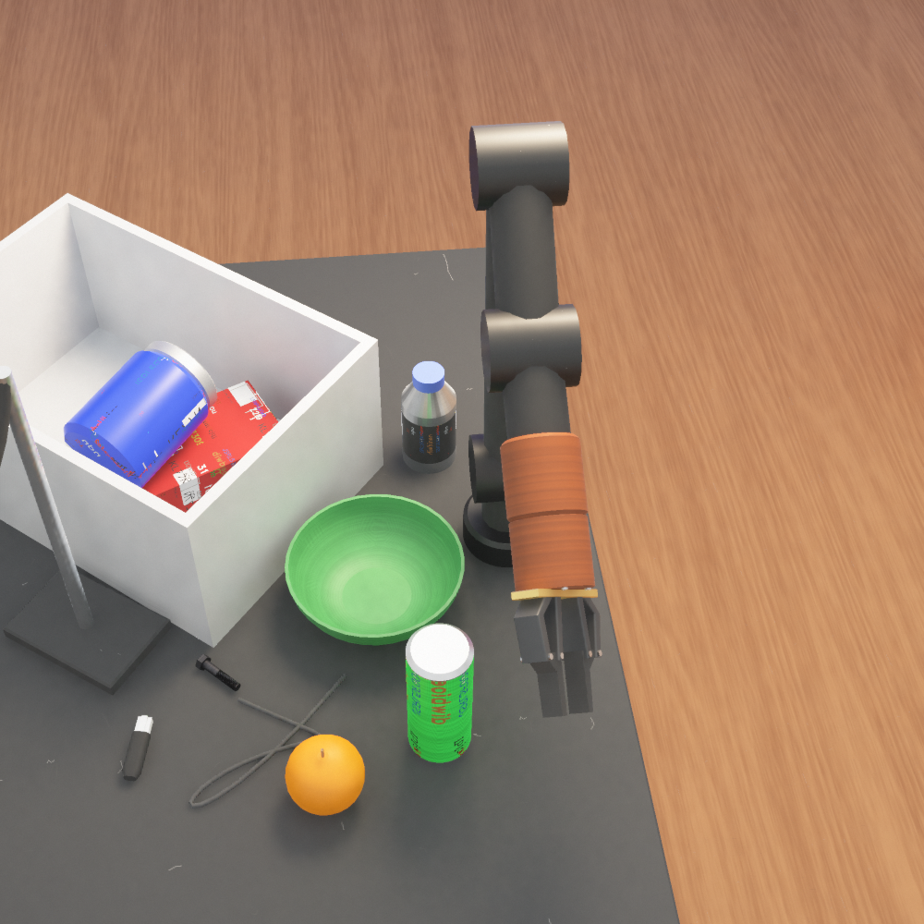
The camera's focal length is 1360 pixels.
Could you tell me how far apart the can at <439, 692> and the plug at <138, 748> really are? A rough figure will do.
=> 0.3 m
What depth would a depth sensor at the camera report for the jar at <143, 412>? A rough figure will do.
=> 1.2 m
The bowl at <374, 568> is how far from the camera? A rough figure will do.
=> 1.3 m
What's the z-distance of the plug at <138, 748> from the camera? A rough figure will do.
=> 1.1 m
Estimate the camera's range to the can at <439, 692>. A rough figure will do.
=> 1.0 m
Which is at less depth: pixel <616, 449> or pixel <234, 340>?
=> Pixel <234, 340>
